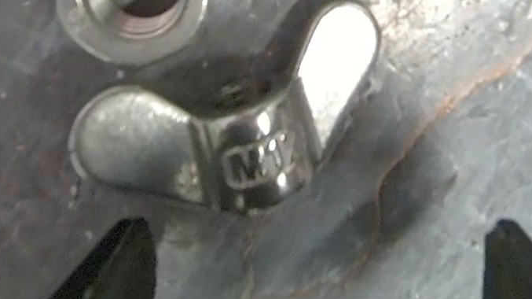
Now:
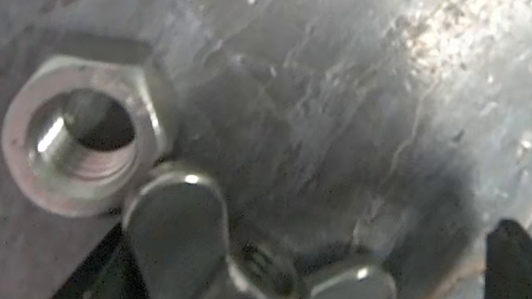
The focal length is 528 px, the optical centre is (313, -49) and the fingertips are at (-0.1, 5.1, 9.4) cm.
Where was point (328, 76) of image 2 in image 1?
out of view
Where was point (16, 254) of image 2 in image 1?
[49, 37]
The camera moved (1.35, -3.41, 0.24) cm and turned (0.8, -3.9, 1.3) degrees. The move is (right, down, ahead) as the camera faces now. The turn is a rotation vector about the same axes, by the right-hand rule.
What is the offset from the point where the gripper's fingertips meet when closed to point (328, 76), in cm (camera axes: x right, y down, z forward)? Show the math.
In image 1: out of view, so can't triangulate
Depth by eye ≈ 9.7 cm
Right of the camera ≈ 0.3 cm
Down from the camera ≈ 2.1 cm
From the fingertips = (right, down, depth) - fingertips = (0.3, 2.1, 9.7) - (-0.1, 5.1, 9.4) = (0.4, -3.0, 0.3) cm
If I closed now, would that point be between the fingertips? no
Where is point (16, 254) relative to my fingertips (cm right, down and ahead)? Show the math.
In image 1: (49, 37)
Lens distortion: small
With the camera's turn undone = (49, 37) rotated by (-0.8, 3.9, -1.3) degrees = (94, 47)
Parallax in y = 47 - 254 = -207 px
Pixels from centre = 47 - (-49) = 96 px
Depth = (focal length * move down - pixels from centre * move ahead) / parallax = (528 * (-3.41) - 96 * 0.24) / (-207) = (-1800.48 - 23.04) / (-207) = -1823.52 / (-207) = 8.8 cm
Right of the camera ≈ -5.0 cm
Down from the camera ≈ 4.7 cm
From the fingertips = (right, down, depth) - fingertips = (-5.0, 4.7, 8.8) - (-0.1, 5.1, 9.4) = (-4.9, -0.4, -0.6) cm
If I closed now, would that point be between the fingertips? maybe
